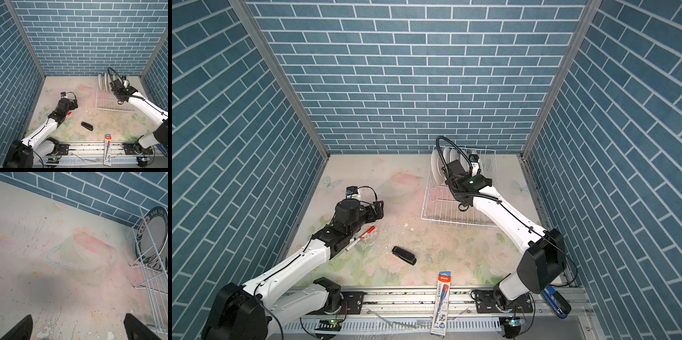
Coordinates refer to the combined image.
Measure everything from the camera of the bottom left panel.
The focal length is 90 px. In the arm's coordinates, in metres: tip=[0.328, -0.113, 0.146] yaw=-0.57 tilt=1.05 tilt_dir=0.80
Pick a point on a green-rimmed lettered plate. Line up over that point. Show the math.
Green-rimmed lettered plate: pixel (158, 229)
Where the gripper would land: (55, 323)
Offset right in the image ~ 0.277 m
Offset up in the image ~ 0.236 m
Image right, in the arm's axes = (cos(yaw), sin(yaw)) = (cos(-0.57), sin(-0.57)) = (0.842, -0.540)
Image up, in the arm's axes = (-sin(yaw), cos(yaw)) = (0.540, 0.842)
Move = offset right * image right + offset up * image up = 0.277 * (0.842, -0.540) + 0.236 * (0.540, 0.842) = (0.361, 0.049) m
Target = tip + move = (0.328, -0.113) + (0.361, 0.049) = (0.689, -0.064) m
Length of the move = sqrt(0.361**2 + 0.049**2) = 0.364 m
Lined up before moving (within 0.02 m)? 0.364 >= 0.02, so no
